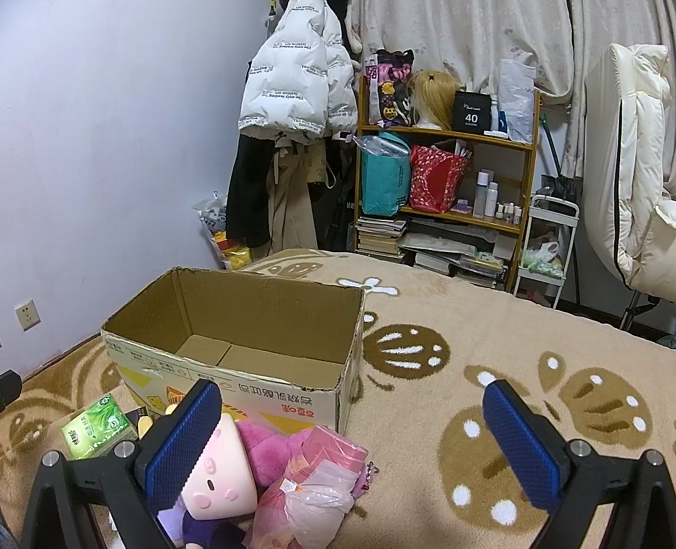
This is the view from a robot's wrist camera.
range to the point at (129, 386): 0.270 meters
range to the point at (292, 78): 0.873 meters
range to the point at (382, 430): 0.281 meters
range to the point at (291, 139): 1.082 meters
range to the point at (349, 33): 1.072 meters
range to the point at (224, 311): 0.373 meters
